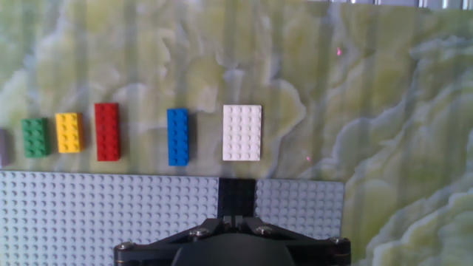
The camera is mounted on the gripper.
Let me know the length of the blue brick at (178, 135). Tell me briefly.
Around 4.4 cm, longest side.
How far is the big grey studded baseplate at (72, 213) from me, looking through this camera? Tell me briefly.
Roughly 26.4 cm from the viewpoint.
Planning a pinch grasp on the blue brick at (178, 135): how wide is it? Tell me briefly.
My estimate is 1.5 cm.
